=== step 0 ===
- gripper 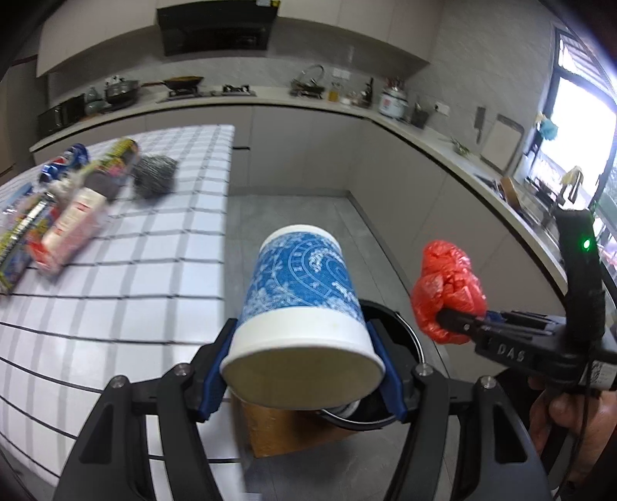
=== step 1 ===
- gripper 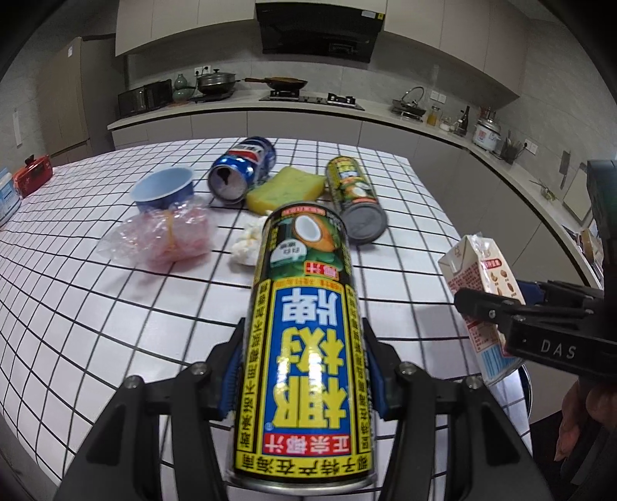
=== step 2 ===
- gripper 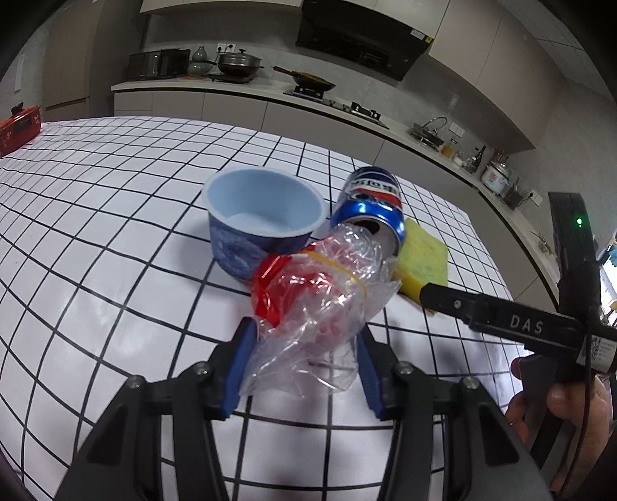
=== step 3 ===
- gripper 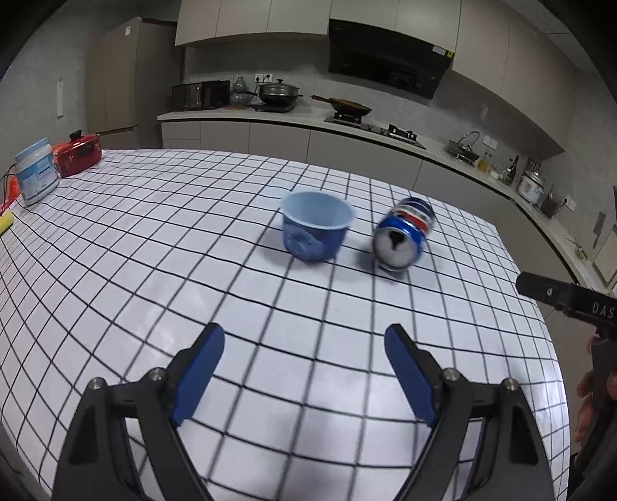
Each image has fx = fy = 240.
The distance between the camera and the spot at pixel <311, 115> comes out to 152.2cm.
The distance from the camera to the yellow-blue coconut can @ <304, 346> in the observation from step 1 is 7.5cm.
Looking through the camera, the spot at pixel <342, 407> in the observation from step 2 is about 11.9cm away.
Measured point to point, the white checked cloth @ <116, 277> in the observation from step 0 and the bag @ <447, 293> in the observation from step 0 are 28.1cm apart.
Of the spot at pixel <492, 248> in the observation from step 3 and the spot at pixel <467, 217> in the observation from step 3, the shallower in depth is the spot at pixel <492, 248> in the observation from step 3.
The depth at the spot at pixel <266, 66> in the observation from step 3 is 152.6cm.
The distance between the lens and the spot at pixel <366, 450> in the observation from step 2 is 10.2cm.
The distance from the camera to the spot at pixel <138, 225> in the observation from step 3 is 27.1cm.
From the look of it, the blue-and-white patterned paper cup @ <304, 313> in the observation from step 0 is 7.7cm from the camera.
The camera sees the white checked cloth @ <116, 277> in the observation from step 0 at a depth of 15.6cm.
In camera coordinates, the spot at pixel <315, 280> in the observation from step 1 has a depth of 9.1cm.
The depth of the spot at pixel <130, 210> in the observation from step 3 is 29.5cm.
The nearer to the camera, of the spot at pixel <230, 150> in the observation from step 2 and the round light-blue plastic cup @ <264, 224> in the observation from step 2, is the round light-blue plastic cup @ <264, 224> in the observation from step 2.
